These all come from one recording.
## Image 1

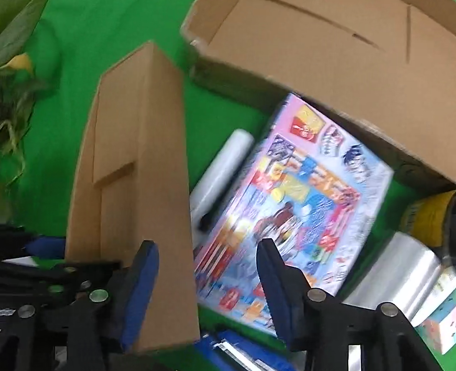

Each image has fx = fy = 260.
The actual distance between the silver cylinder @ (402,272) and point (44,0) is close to 43.6 centimeters.
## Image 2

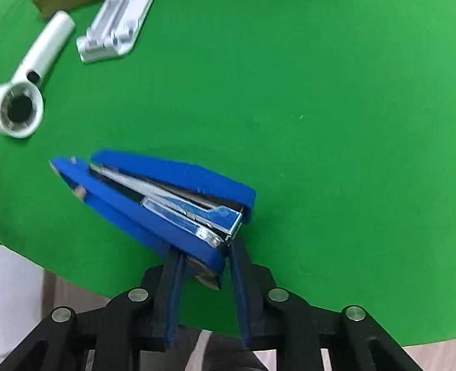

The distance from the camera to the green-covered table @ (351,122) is 14.3 centimeters.
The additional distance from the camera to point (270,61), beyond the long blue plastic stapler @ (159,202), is 4.6 centimeters.
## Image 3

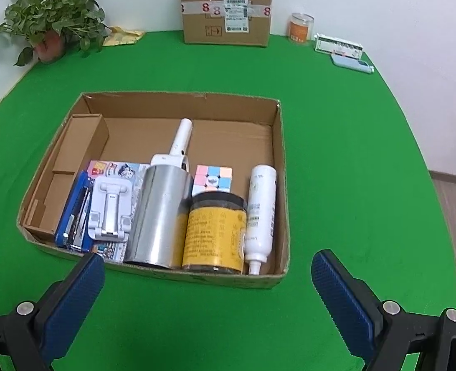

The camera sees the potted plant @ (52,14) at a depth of 56.5 centimeters.
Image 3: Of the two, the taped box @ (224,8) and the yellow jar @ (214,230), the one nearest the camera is the yellow jar.
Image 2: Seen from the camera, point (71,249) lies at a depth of 15.4 centimeters.
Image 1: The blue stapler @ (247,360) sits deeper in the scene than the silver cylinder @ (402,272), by 3.3 centimeters.
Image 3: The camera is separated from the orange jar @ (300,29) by 73.5 centimeters.
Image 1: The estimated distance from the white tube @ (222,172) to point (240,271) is 9.4 centimeters.
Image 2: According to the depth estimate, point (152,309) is 7.2 centimeters from the camera.
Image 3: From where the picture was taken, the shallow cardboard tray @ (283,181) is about 41.2 centimeters away.
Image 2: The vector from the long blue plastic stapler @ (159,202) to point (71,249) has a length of 9.7 centimeters.
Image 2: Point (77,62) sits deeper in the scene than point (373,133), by 4.8 centimeters.
